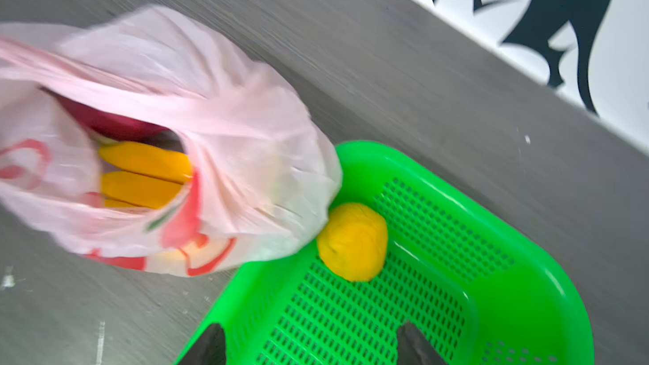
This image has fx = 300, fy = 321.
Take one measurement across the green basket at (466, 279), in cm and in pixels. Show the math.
Real size ≈ 28.7 cm
Edges: (228, 286), (573, 286)
Apparent size = 573 - 228 = 345 px
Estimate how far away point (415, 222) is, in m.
0.308
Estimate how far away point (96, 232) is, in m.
0.198
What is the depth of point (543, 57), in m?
0.475
